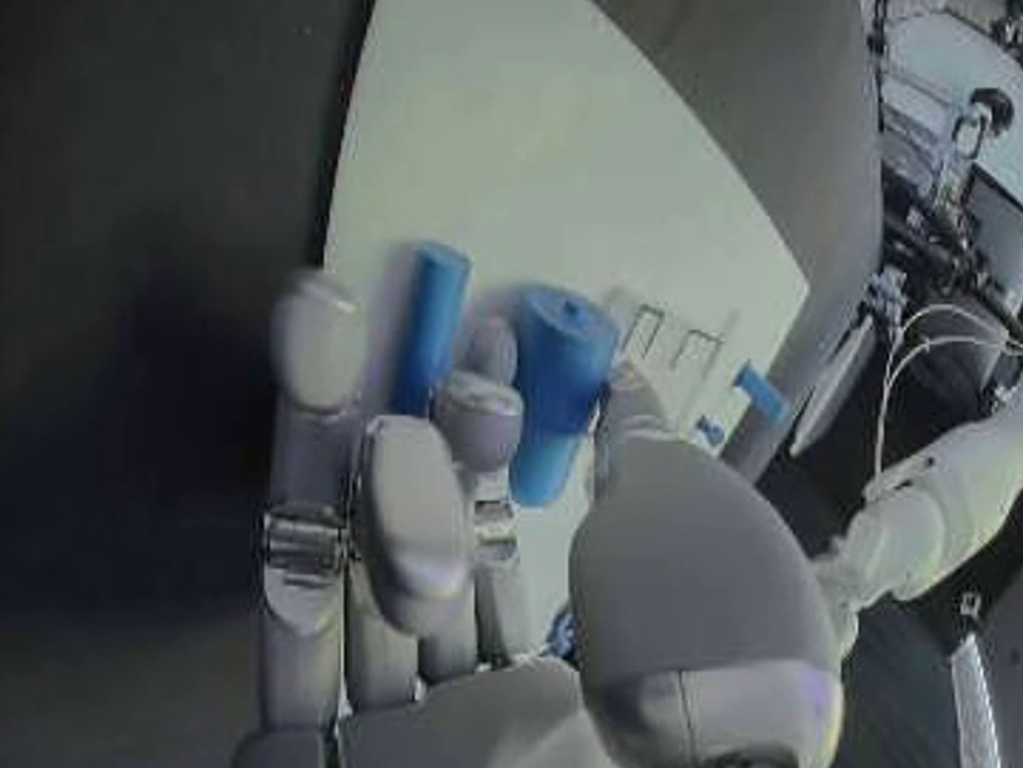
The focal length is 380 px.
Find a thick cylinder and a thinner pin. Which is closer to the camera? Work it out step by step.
Thick cylinder: pixel (555, 385), depth ~ 11.6 cm
Thinner pin: pixel (424, 328), depth ~ 9.1 cm
Comparison: 9.1 < 11.6
Closer to the camera: thinner pin
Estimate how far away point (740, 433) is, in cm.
39.9
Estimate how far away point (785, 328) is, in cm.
30.7
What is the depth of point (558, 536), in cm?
23.4
